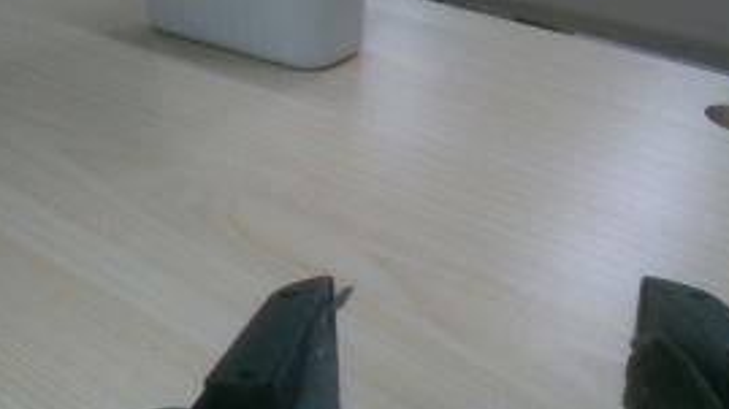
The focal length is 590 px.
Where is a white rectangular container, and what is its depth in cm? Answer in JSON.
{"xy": [272, 6], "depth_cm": 34.2}
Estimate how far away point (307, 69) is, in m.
0.367
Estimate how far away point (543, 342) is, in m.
0.199
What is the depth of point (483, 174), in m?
0.284
